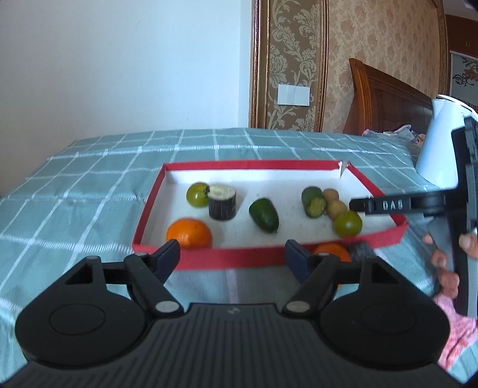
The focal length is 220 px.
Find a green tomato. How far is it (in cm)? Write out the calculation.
Location: (196, 194)
Edge pixels: (197, 182), (197, 207)
Apparent span = 207 - 182 = 25 px
Physical span: about 3.0 cm
Distance from the camera = focal length * physical span / apparent span = 220 * 3.0 / 25 = 26.4 cm
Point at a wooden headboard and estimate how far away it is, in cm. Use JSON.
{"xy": [385, 104], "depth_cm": 105.2}
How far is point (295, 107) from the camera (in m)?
0.899
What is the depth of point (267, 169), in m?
0.350
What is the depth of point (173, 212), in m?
0.275
